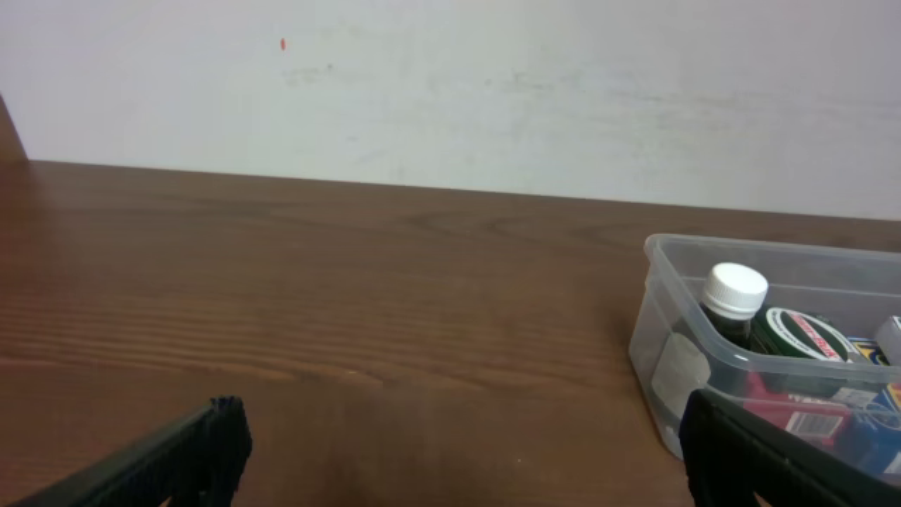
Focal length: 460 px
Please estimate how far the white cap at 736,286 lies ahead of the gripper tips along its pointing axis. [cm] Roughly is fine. Approximately 15 centimetres.
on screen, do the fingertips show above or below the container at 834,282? Below.
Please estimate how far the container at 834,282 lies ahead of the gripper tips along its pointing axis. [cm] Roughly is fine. Approximately 22 centimetres.
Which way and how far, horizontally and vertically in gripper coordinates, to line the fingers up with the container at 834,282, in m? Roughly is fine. 0.28 metres to the right and 0.09 metres down.
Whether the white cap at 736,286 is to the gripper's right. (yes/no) Yes
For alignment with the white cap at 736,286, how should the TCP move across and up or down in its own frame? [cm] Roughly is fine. 16 centimetres to the right and 5 centimetres down.
